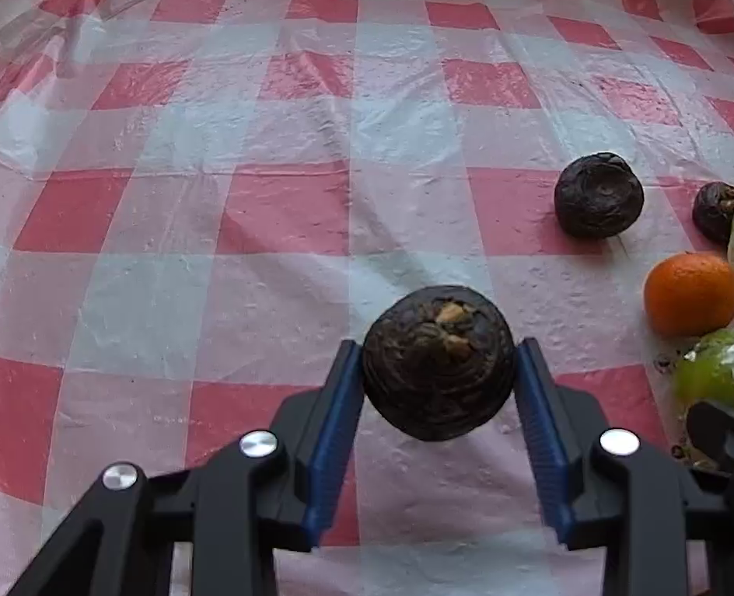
Can you tell me whether the spot at pixel (310, 291) or the spot at pixel (586, 5) is closer to the camera?
Answer:
The spot at pixel (310, 291)
The spot at pixel (218, 217) — depth, in m?
Answer:
Roughly 0.20 metres
Which sits closer to the camera, the spot at pixel (522, 369) or the spot at pixel (285, 290), in this frame?
Answer:
The spot at pixel (522, 369)
